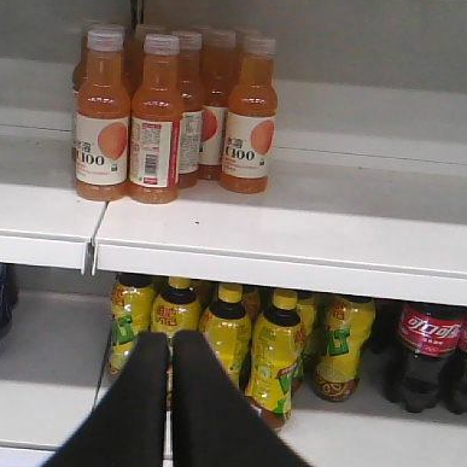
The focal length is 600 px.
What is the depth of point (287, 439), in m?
0.805
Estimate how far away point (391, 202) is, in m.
0.810
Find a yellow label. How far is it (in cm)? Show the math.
Position in the image: (275, 346)
Edge pixels: (253, 360), (294, 368)
Apparent span = sqrt((294 - 253)**2 + (368 - 360)**2) = 42 px
Real span ~ 5.3 cm
Distance = focal length * real span / apparent span = 600 * 5.3 / 42 = 75.7 cm
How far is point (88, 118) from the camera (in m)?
0.701
